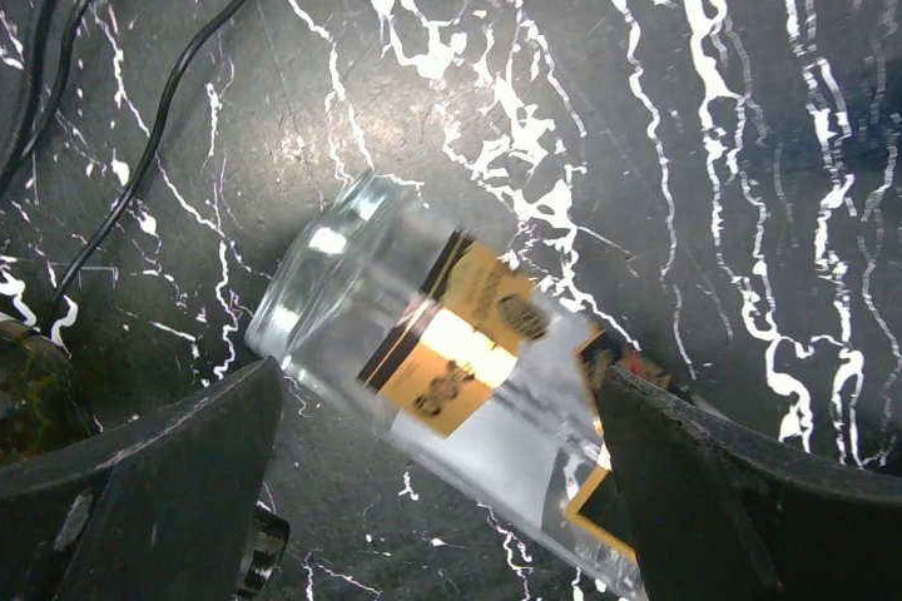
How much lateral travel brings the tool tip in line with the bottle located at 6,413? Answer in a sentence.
The side offset from the fingertips to the bottle located at 6,413 works out to 13.1 cm to the left.
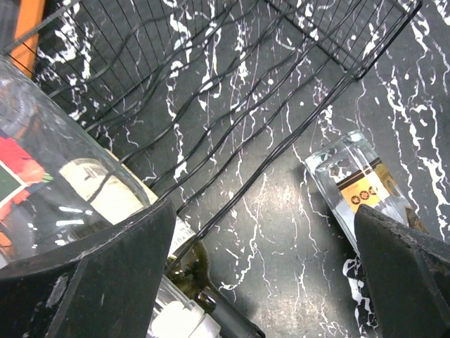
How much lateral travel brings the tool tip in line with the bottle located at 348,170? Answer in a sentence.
The side offset from the fingertips to the bottle located at 348,170 works out to 8.4 cm to the right.
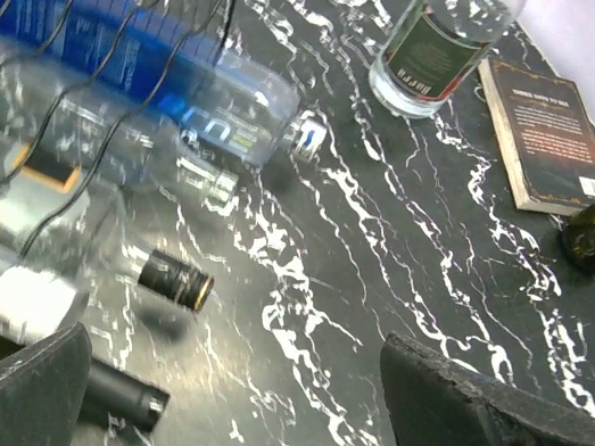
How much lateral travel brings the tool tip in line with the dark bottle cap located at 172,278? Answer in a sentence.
The side offset from the fingertips to the dark bottle cap located at 172,278 works out to 4.3 cm to the left.
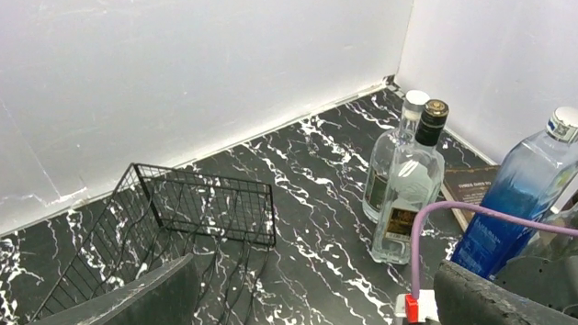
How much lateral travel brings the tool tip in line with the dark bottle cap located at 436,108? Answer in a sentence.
The side offset from the fingertips to the dark bottle cap located at 436,108 works out to 13.3 cm to the right.
